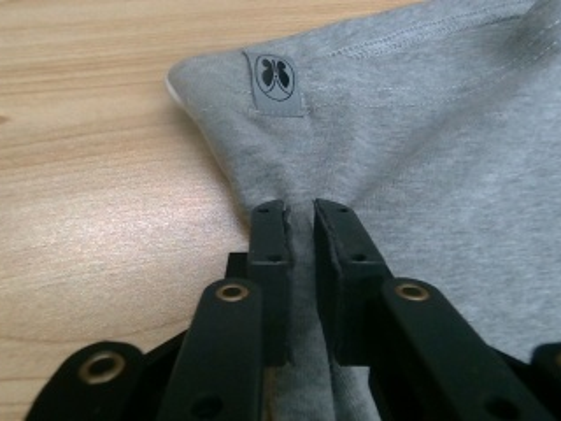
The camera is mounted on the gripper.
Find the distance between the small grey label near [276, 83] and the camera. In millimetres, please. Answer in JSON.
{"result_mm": 117}
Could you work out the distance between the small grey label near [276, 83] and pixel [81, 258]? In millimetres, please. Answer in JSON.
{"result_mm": 78}
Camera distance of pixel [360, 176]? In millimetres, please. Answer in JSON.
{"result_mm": 108}
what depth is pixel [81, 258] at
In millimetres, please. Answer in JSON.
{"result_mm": 106}
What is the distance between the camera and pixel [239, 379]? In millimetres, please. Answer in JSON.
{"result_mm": 50}
